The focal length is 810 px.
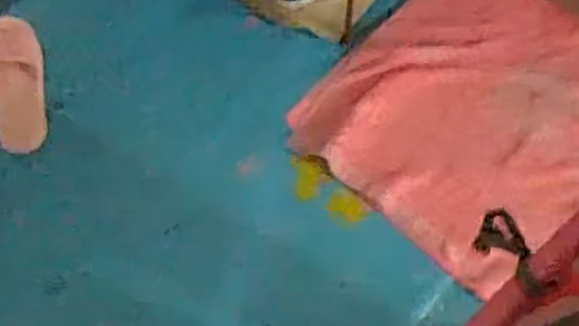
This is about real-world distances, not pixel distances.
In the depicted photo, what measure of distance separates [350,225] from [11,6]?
66.3 cm

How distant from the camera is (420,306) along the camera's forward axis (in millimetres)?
1100

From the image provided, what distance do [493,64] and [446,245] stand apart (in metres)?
0.299

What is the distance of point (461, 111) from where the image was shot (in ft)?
3.967

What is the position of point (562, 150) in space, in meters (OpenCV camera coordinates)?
(0.393, -0.017, 1.186)

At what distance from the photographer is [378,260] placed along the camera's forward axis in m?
1.130

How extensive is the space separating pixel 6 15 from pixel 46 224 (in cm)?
37.0

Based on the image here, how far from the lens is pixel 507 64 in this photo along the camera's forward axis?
123.5 cm

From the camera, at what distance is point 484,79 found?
48.26 inches

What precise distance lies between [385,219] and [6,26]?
66.6 centimetres

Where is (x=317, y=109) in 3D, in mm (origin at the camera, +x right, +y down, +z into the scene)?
(42, -80, 1229)

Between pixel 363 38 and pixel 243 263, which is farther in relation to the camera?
pixel 363 38

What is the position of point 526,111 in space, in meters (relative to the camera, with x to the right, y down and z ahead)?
(0.348, -0.074, 1.206)

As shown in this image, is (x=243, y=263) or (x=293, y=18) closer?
(x=243, y=263)

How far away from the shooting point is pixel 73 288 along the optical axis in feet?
3.649

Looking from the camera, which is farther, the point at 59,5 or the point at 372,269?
the point at 59,5

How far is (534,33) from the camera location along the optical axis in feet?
4.162

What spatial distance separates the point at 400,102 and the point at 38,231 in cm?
57.0

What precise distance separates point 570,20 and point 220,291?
2.235 feet

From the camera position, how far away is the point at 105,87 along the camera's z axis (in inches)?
50.27

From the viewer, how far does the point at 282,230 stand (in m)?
1.152
